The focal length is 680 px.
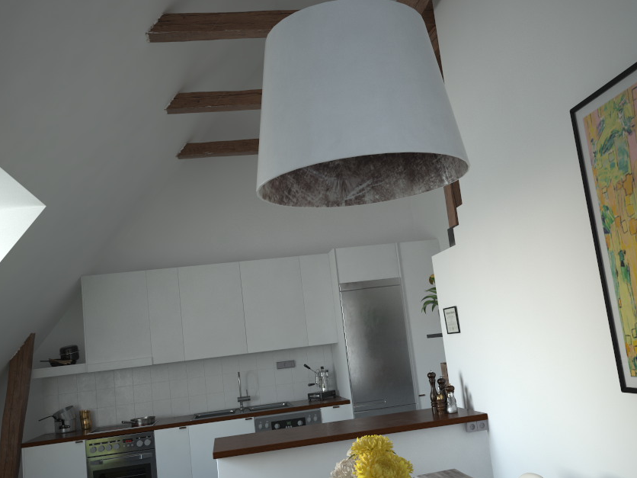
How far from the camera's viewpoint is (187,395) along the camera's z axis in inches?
272

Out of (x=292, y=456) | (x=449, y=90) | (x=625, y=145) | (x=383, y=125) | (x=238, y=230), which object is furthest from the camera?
(x=238, y=230)

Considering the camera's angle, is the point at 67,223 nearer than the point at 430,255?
Yes

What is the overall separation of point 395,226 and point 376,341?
1.56 meters

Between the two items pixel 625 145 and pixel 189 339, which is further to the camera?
pixel 189 339

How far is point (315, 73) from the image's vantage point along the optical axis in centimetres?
197

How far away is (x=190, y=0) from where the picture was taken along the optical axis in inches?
180

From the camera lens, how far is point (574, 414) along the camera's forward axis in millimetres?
3099

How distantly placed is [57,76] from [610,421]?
3.17m

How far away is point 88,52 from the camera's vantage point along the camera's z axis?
373 centimetres

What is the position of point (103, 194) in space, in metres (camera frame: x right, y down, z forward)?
(-1.75, -0.36, 5.56)

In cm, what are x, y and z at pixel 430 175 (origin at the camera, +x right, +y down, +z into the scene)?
(40, -23, 242)

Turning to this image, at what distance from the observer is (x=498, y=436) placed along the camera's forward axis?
4.01m

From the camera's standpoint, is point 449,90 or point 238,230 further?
point 238,230

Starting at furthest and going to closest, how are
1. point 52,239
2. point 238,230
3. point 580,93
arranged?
point 238,230
point 52,239
point 580,93

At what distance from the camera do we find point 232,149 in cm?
695

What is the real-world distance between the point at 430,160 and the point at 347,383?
171 inches

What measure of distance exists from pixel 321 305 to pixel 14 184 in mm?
3437

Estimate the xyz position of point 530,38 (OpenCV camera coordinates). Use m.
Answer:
(1.01, -0.96, 3.19)

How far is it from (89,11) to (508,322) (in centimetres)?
276

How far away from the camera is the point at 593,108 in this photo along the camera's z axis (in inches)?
105

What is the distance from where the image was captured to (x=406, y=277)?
6647 millimetres

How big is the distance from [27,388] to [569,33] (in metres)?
5.48
